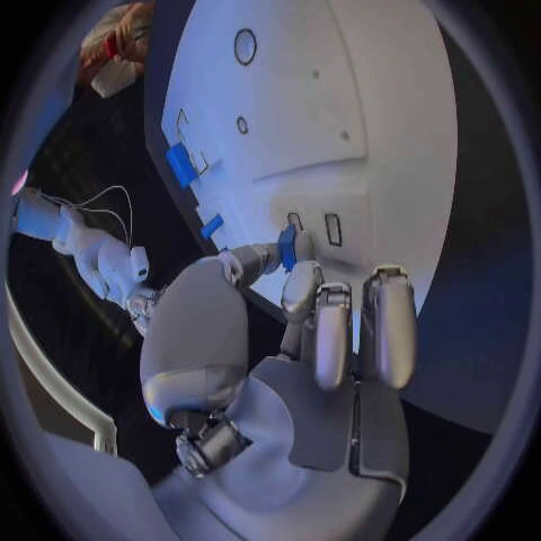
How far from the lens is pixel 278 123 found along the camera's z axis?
85 mm

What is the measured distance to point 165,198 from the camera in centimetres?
51.8

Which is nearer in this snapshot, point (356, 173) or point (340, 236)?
point (356, 173)

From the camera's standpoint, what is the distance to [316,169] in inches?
3.81

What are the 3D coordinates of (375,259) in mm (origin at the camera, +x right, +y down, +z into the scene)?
(80, -7, 103)

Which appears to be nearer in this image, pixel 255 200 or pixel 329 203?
pixel 329 203

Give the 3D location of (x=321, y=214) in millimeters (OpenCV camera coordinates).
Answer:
(37, -35, 110)

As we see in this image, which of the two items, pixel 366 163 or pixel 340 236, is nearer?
pixel 366 163

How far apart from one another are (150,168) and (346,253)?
2.302 feet

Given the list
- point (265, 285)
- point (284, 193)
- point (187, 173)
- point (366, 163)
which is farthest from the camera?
point (265, 285)

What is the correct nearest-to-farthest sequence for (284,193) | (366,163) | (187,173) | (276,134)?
(366,163) < (276,134) < (284,193) < (187,173)

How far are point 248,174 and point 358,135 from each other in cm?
10.4

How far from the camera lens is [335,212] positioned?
0.101 m

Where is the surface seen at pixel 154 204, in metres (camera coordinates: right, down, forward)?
(-0.506, -0.228, 0.509)

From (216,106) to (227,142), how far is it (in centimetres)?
3.2

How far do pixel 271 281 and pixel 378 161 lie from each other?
23.0cm

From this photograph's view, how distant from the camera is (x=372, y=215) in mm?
87

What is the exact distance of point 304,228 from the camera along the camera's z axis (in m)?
0.131

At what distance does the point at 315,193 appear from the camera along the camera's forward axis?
10.4cm

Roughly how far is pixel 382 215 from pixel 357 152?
1.47 inches

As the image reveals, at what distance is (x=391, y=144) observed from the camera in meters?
0.055

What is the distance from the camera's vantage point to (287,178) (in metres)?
0.116
